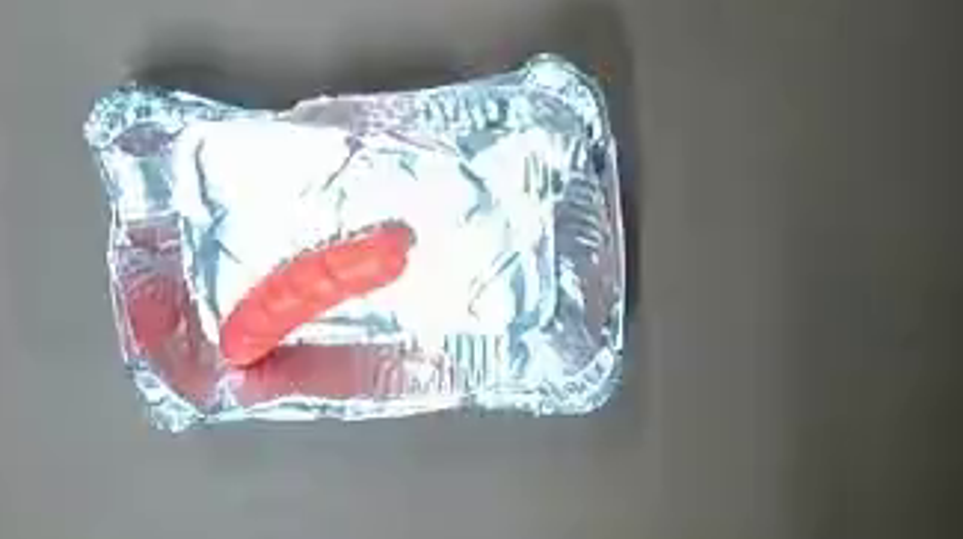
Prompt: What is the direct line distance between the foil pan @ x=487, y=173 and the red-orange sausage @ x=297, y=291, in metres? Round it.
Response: 0.10 metres

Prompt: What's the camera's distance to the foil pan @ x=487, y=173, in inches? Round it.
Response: 20 inches

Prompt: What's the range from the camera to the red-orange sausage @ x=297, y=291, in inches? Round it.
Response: 21 inches

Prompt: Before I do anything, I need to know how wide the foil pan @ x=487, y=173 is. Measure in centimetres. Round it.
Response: 14 centimetres

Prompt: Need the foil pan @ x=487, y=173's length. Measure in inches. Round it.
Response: 9 inches

